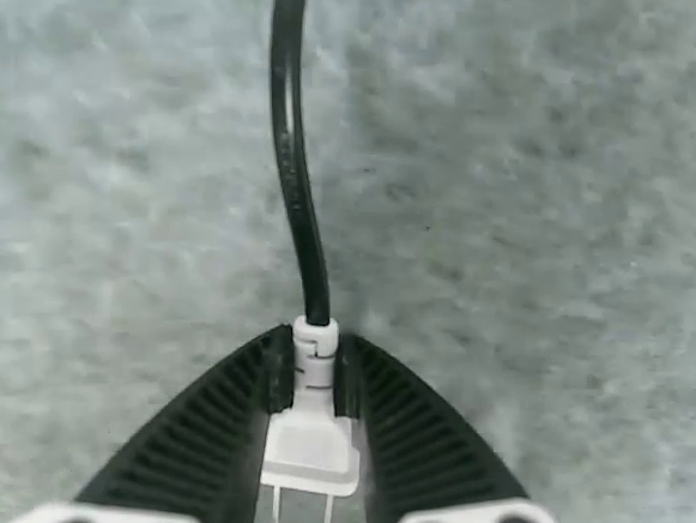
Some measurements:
What's the distance from my viewpoint to point (x=359, y=210)?
a. 0.084m
b. 0.129m
c. 0.199m
b.
How far does the white two-prong plug near (x=312, y=442) lie from the point of view of this shot?
a. 0.124m
b. 0.088m
a.
What's the z-distance of point (x=380, y=66) from the camera?
a. 0.190m
b. 0.120m
c. 0.076m
d. 0.301m
b.
Please report how much more distance separates the camera from point (x=298, y=400) than from point (x=140, y=460).
a. 0.025m
b. 0.085m
c. 0.037m
d. 0.056m
c.
How far away from the viewer does point (x=330, y=166) sit?
a. 0.062m
b. 0.126m
c. 0.031m
b.
Checking: how far is point (x=394, y=328) from my camera right now?
a. 0.138m
b. 0.268m
a.
I'd like the distance from the camera to point (x=667, y=161).
a. 0.128m
b. 0.062m
a.
